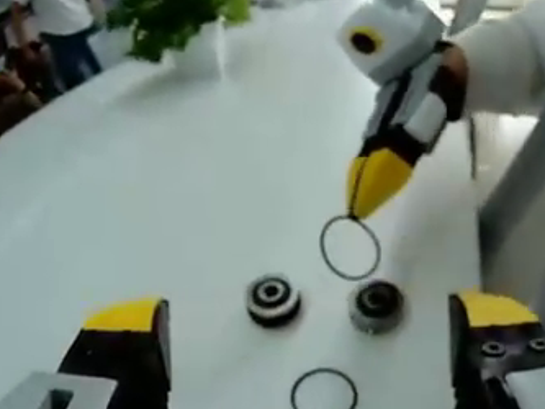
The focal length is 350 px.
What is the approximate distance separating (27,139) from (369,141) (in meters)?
0.874

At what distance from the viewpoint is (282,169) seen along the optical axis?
1.403ft

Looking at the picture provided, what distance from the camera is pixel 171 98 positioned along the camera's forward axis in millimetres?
721

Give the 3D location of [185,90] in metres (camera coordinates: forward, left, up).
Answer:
(0.741, 0.200, 0.251)

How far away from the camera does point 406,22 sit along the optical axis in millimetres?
213

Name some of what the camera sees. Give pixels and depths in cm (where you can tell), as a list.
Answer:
- ring (323, 396)
- potted plant (174, 7): 65.7 cm

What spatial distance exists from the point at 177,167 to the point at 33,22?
184.0cm

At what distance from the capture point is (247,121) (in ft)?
1.812

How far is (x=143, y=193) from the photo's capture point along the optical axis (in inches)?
17.39

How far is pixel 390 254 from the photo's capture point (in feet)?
0.956

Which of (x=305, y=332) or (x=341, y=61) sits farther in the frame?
(x=341, y=61)

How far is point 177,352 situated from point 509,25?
0.401 m

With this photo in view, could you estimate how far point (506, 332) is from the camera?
0.253ft

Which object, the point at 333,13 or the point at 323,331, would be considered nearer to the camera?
the point at 323,331

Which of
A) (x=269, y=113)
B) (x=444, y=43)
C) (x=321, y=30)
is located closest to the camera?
(x=444, y=43)

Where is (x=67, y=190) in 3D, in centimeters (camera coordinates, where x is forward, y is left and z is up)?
(48.6, 32.5, 0.8)

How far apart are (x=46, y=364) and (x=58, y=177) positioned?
0.380 meters

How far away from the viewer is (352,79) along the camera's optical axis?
61.5cm
